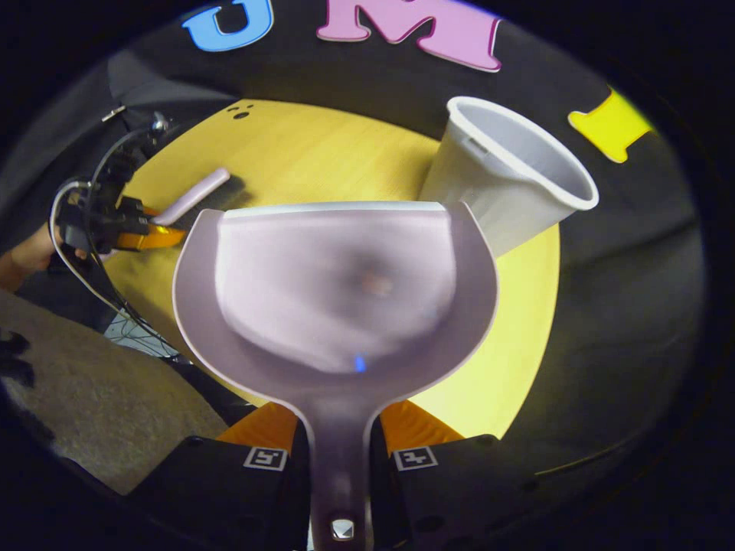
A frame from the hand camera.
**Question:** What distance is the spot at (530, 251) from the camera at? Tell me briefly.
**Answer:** It's 43.5 cm away.

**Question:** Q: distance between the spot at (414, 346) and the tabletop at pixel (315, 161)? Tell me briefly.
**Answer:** That's roughly 45.0 cm.

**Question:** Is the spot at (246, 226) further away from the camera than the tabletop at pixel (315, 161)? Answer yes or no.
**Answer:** no

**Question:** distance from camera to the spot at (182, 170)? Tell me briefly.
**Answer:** Roughly 40.7 cm from the viewpoint.

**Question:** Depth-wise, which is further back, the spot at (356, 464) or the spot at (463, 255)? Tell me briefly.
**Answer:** Farther: the spot at (463, 255)

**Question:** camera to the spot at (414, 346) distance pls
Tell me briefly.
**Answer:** Somewhere near 15.3 cm.

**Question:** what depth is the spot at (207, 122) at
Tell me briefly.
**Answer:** The camera is 49.6 cm from the spot at (207, 122).

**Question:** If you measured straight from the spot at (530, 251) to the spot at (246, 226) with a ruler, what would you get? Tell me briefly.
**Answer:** It's about 51.3 cm.

